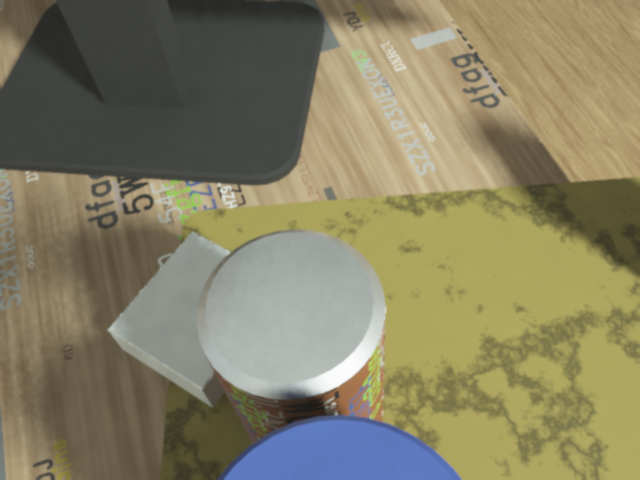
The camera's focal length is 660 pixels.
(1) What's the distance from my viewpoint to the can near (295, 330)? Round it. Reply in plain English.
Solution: Maybe 22 centimetres.
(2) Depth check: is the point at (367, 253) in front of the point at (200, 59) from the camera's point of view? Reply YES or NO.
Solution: YES.
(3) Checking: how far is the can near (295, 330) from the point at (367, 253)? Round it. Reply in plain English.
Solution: Approximately 16 centimetres.
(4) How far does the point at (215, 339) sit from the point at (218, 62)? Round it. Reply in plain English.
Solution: 29 centimetres
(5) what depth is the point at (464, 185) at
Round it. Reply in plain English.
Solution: The camera is 40 centimetres from the point at (464, 185).
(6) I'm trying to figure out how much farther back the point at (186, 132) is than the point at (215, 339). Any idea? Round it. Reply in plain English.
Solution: It's 21 centimetres deeper.
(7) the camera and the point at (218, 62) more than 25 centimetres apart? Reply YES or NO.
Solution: YES.
